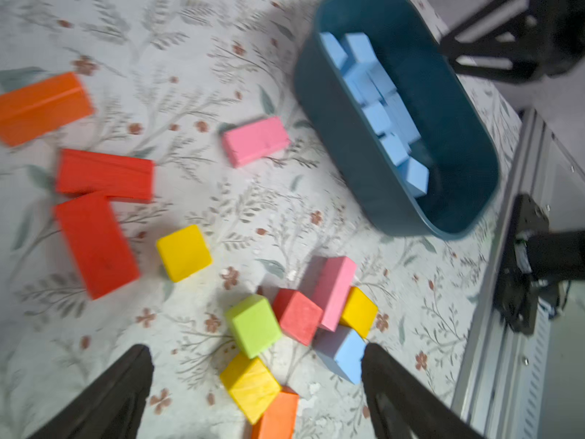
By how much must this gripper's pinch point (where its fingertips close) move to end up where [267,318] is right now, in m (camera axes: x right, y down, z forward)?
(-0.007, 0.019, 0.085)

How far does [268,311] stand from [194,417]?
8.3 centimetres

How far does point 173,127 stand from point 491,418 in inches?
17.82

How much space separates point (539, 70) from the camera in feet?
0.79

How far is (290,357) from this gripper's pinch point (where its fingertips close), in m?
0.13

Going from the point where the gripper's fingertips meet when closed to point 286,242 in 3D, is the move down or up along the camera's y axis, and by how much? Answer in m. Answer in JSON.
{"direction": "up", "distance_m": 0.031}

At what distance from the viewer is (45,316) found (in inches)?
5.29

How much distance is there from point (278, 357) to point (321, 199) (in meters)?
0.14

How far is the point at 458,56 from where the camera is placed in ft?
0.89

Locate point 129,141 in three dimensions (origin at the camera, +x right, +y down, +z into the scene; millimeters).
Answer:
(-126, -56, 174)

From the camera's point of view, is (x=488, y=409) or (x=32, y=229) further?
(x=488, y=409)

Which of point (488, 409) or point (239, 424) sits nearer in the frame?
point (239, 424)

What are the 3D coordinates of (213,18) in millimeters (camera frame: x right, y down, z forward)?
(-77, -182, 228)

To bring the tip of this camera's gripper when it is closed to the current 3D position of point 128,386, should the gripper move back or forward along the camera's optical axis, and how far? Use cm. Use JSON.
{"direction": "back", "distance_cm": 2.1}

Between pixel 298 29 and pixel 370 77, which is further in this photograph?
pixel 370 77

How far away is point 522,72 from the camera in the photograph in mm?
251

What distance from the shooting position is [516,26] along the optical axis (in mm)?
249

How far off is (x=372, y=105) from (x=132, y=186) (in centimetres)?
25.7

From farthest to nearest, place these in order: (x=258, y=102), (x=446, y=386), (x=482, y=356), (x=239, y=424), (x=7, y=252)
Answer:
1. (x=482, y=356)
2. (x=446, y=386)
3. (x=258, y=102)
4. (x=239, y=424)
5. (x=7, y=252)

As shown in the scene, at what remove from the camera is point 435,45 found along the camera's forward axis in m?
0.30

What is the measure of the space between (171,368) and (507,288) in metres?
0.43

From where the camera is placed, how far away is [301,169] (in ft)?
0.80

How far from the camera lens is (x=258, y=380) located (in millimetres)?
169

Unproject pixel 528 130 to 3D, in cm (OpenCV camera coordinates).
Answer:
(44.6, -16.1, 53.1)

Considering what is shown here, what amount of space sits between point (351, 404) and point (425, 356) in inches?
4.39

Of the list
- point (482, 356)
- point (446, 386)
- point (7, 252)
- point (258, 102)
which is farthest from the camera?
point (482, 356)

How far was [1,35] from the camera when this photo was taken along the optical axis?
0.481 ft
